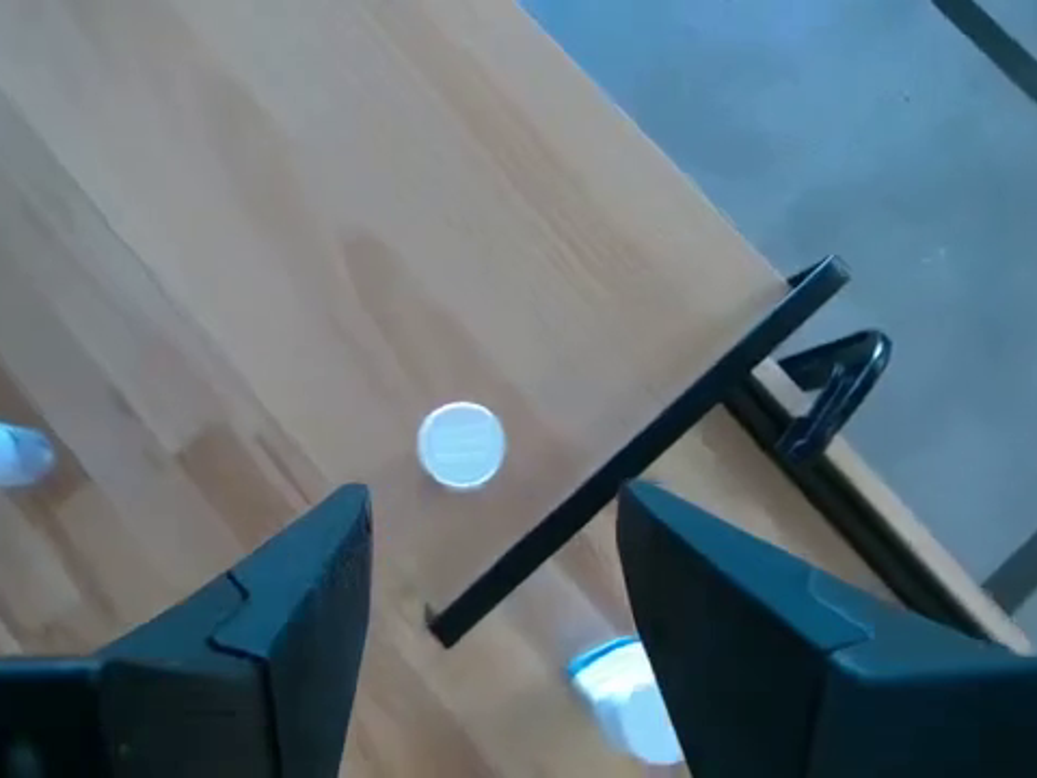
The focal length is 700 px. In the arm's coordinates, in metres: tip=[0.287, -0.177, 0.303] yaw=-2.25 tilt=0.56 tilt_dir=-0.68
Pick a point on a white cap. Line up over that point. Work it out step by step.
White cap: pixel (461, 441)
Where the gripper would land: (467, 521)
Gap right in the image ~ -0.004 m
Gap up in the image ~ 0.024 m
Image right, in the arm's axes = (cos(yaw), sin(yaw)) = (cos(-2.25), sin(-2.25)) = (-0.628, -0.778)
Image up, in the arm's axes = (-sin(yaw), cos(yaw)) = (0.778, -0.628)
Move = gap right * image right + gap up * image up = -0.004 * (-0.628, -0.778) + 0.024 * (0.778, -0.628) = (0.021, -0.012) m
Target = tip + move = (0.287, -0.177) + (0.021, -0.012) = (0.308, -0.189) m
Distance to move = sqrt(0.021**2 + (-0.012)**2) = 0.024 m
Lined up before moving (within 0.02 m)? 0.024 >= 0.02, so no
